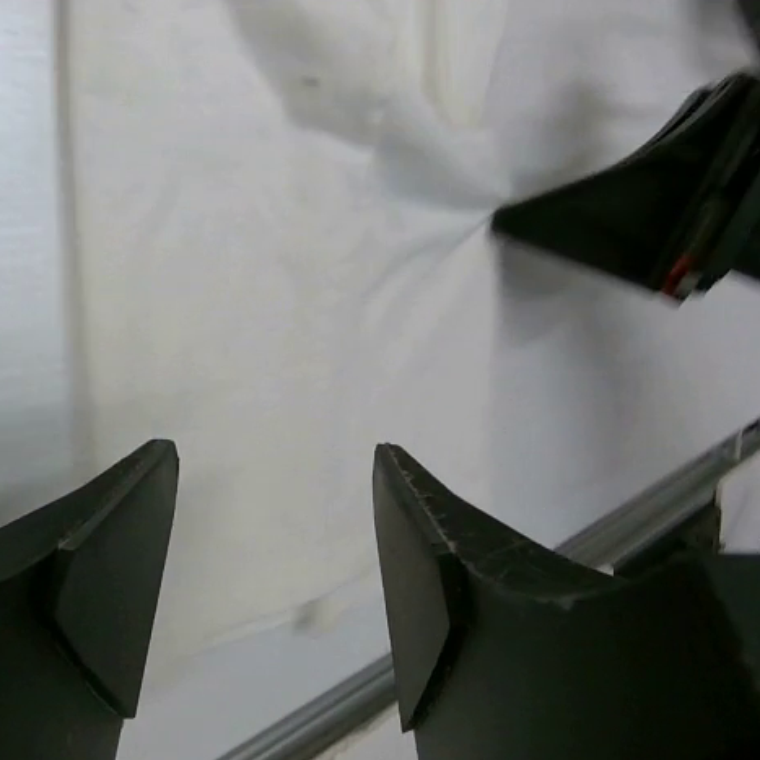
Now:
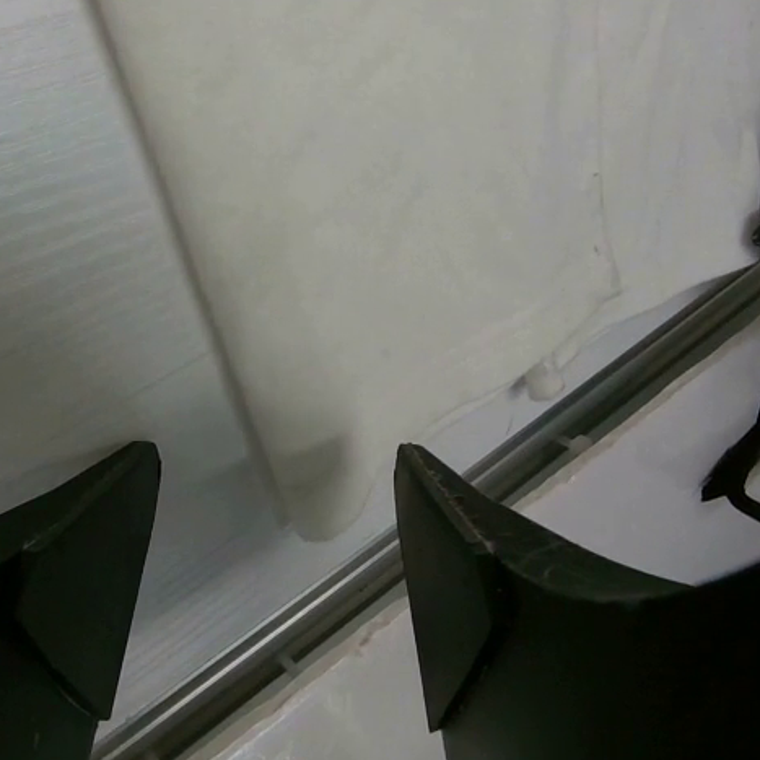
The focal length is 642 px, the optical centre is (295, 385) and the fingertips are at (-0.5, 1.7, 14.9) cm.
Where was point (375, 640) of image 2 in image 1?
[338, 759]
